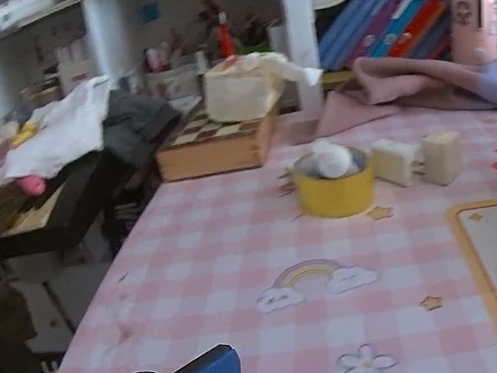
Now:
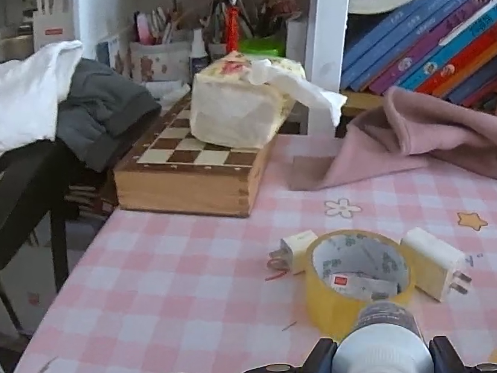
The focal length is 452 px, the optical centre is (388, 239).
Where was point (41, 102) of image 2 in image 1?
[87, 123]
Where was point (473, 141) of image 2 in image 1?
[430, 84]
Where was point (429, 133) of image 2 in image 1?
[392, 83]
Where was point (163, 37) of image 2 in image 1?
[171, 63]
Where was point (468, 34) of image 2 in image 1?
[414, 4]
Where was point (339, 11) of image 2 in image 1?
[304, 9]
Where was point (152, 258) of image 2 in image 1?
[194, 203]
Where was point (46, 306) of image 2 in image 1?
hidden
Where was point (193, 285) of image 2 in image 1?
[227, 210]
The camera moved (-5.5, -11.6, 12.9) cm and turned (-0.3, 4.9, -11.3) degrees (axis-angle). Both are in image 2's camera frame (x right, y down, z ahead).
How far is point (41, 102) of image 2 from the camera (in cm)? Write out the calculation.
Same point in image 1: (87, 123)
Lens distortion: too large to triangulate
Depth by eye ≈ 42.0 cm
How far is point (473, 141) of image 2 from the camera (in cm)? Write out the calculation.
Same point in image 1: (430, 84)
Lens distortion: too large to triangulate
Depth by eye ≈ 57.0 cm
